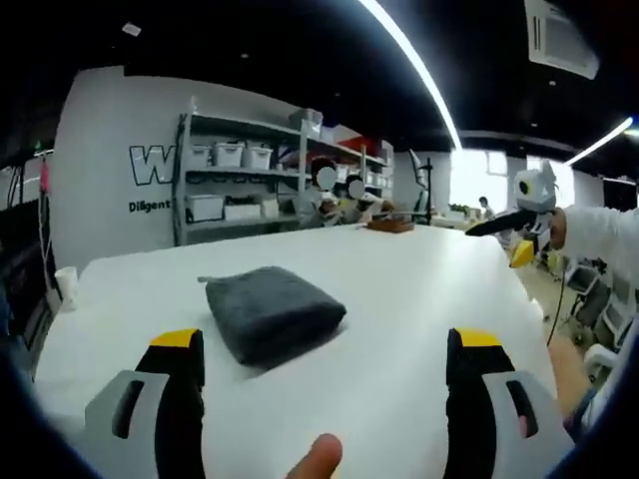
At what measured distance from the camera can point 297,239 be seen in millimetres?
1027

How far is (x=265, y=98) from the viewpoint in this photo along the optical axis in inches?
104.30

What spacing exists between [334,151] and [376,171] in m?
1.873

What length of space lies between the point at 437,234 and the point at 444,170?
5140 mm

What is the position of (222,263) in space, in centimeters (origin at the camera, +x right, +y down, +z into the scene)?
(-32.1, 7.7, 61.4)

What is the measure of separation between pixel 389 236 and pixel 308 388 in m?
1.162

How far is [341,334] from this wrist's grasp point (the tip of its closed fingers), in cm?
21.0

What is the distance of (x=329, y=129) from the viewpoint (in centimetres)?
303.2

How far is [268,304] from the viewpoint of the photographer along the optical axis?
27.3 centimetres

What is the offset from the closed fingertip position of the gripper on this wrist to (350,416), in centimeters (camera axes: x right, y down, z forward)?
(3.0, 12.6, 3.1)

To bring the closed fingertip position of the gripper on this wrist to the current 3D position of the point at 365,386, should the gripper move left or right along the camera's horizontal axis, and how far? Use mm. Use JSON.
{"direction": "right", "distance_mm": 51}

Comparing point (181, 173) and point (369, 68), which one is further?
point (369, 68)

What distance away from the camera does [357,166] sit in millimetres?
4401

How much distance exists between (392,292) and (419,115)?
4.433m

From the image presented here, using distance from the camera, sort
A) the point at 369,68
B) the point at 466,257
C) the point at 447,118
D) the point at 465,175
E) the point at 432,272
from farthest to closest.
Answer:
1. the point at 465,175
2. the point at 447,118
3. the point at 369,68
4. the point at 466,257
5. the point at 432,272

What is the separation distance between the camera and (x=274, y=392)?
0.605 feet

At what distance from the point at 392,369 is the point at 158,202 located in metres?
2.617

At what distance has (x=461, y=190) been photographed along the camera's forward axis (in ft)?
16.300

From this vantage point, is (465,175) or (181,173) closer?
(181,173)

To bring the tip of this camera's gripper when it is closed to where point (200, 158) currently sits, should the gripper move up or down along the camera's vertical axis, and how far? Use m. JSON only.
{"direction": "up", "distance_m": 0.870}

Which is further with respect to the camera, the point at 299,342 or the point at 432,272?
the point at 432,272

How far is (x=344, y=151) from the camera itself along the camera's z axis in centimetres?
334.7

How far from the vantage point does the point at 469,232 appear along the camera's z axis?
0.328 metres

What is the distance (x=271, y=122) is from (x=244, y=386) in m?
3.371

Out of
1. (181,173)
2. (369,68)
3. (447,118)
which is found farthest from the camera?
(447,118)

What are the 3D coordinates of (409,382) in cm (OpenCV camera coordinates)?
(10.3, 17.2, 19.6)

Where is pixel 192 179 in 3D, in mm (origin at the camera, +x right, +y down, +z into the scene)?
(-1569, -721, 2106)
